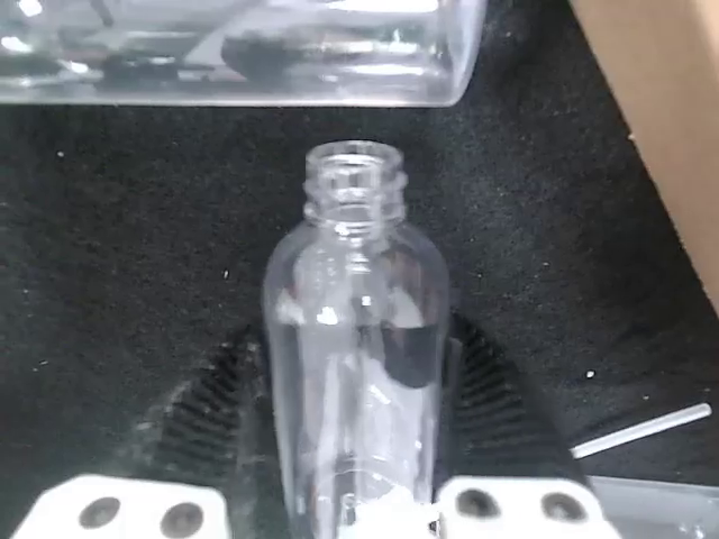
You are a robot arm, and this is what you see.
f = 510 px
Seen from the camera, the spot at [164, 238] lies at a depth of 13.5 cm.
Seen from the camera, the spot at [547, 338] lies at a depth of 14.2 cm.
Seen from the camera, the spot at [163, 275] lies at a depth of 14.1 cm.
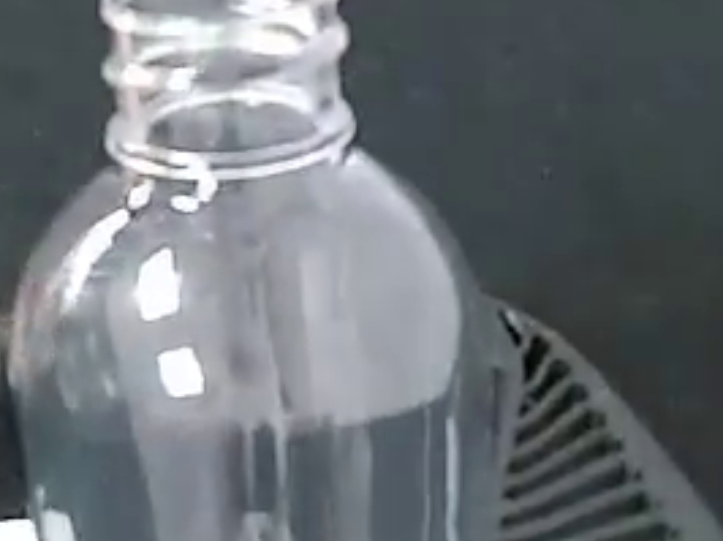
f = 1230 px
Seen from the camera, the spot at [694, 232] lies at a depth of 28.7 cm.
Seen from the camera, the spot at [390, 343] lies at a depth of 10.6 cm.
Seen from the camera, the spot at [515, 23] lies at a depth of 31.4 cm.
